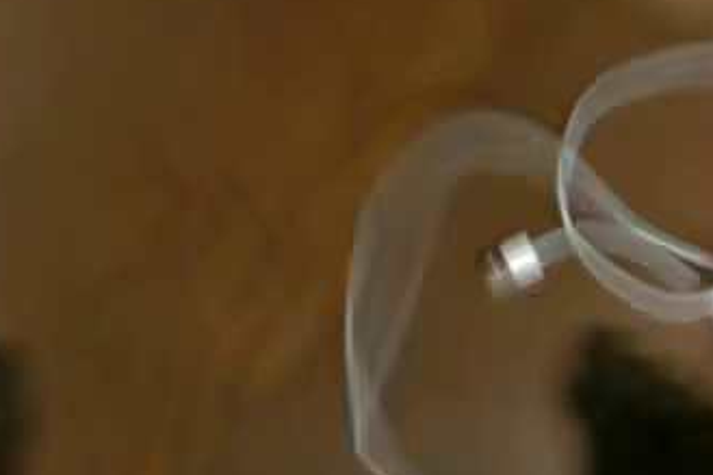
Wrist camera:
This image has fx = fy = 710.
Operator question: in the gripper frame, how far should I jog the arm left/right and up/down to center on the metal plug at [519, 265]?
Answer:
11.9 cm to the right, then 12.7 cm down.
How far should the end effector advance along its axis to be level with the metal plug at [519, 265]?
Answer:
Around 22.2 cm.
